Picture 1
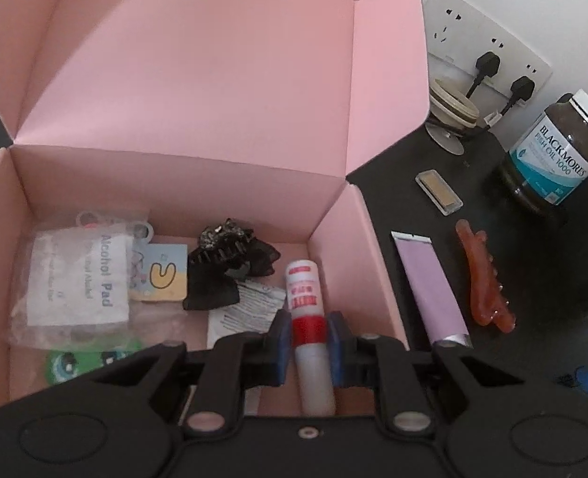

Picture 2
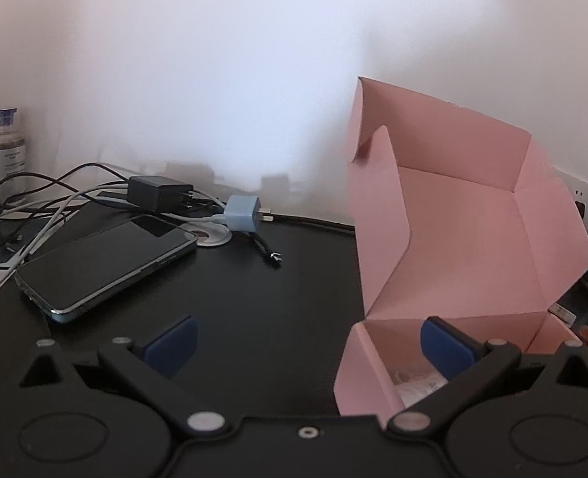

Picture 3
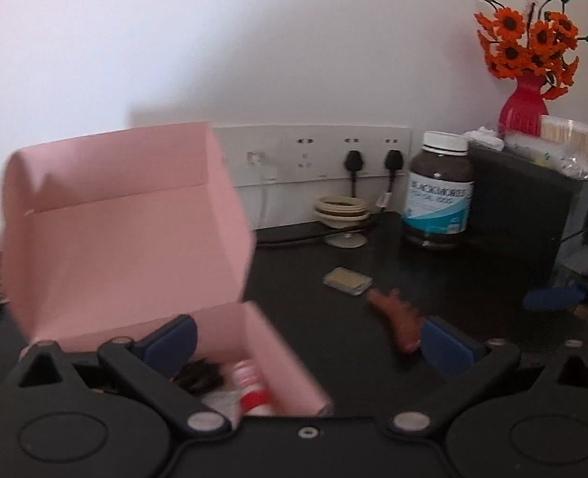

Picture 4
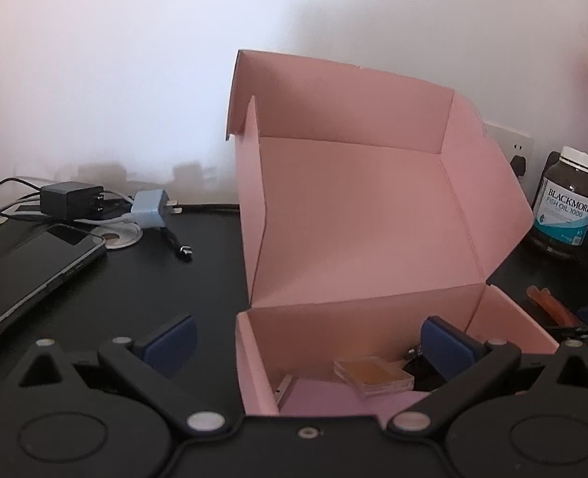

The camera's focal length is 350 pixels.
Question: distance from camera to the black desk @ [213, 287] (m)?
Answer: about 0.282 m

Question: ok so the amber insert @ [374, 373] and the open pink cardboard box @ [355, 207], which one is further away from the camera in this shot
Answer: the open pink cardboard box

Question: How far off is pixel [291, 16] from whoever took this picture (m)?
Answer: about 0.372 m

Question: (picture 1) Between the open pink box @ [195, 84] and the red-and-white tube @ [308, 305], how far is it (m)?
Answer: about 0.111 m

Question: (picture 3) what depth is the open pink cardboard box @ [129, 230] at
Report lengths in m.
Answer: about 0.261 m

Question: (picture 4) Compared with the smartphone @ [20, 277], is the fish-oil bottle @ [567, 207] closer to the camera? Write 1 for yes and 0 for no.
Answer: 0

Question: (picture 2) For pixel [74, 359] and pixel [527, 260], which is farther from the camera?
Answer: pixel [527, 260]

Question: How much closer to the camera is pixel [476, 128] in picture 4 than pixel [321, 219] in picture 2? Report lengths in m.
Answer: 0.263 m

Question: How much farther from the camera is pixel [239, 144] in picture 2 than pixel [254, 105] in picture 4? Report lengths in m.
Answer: 0.278 m

